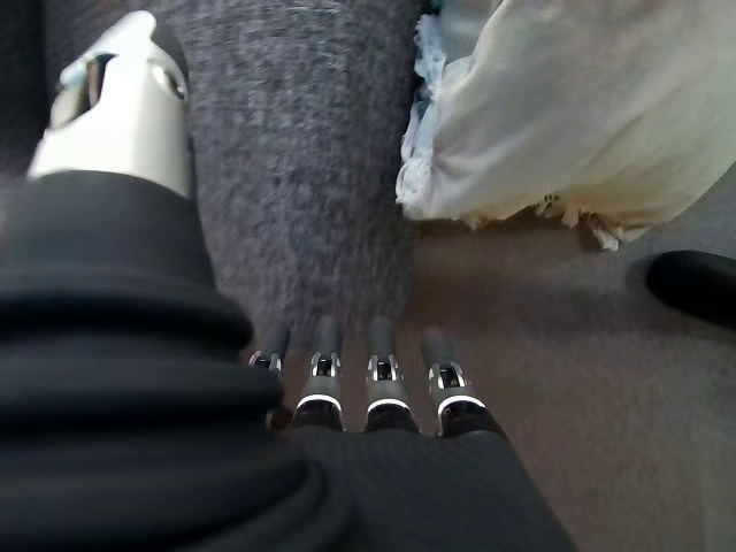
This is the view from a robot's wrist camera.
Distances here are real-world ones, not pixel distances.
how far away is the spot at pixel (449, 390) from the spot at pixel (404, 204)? The real-world distance between the spot at pixel (404, 204) and the spot at pixel (449, 390) is approximately 140 millimeters.
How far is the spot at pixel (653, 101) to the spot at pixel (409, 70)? From the spot at pixel (653, 101) to the spot at pixel (409, 70) it is 139 millimeters.
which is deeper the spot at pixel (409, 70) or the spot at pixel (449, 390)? Out of the spot at pixel (409, 70) and the spot at pixel (449, 390), the one further from the camera is the spot at pixel (409, 70).
